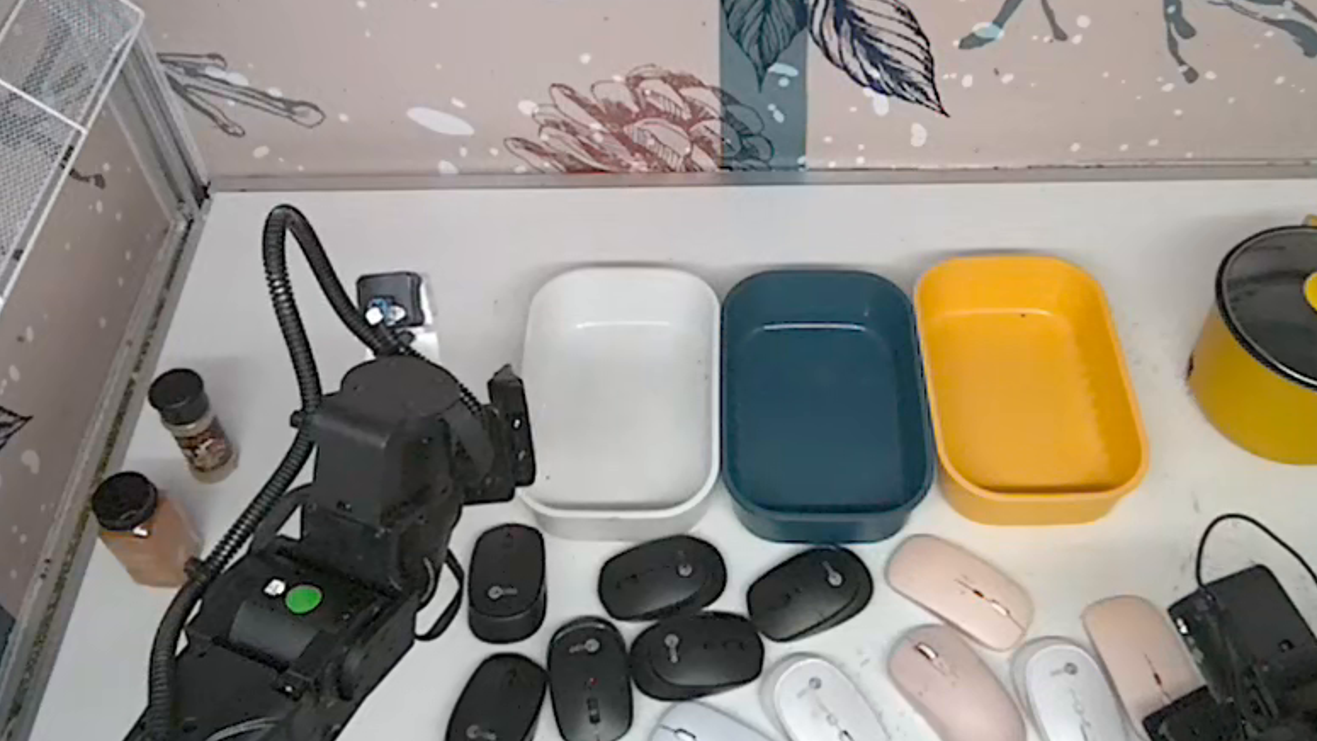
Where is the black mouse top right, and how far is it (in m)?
(818, 590), 0.921 m
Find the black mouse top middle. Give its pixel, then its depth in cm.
(668, 573), 93.2 cm
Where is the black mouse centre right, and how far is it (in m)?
(673, 656), 0.889 m
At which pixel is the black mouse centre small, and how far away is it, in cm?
(593, 694), 87.2 cm
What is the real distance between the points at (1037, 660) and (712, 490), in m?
0.265
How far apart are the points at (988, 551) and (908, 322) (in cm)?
19.8
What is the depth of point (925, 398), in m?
0.984
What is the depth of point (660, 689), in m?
0.887
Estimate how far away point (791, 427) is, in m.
1.036
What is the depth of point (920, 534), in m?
0.981
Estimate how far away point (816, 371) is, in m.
1.076
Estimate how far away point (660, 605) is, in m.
0.927
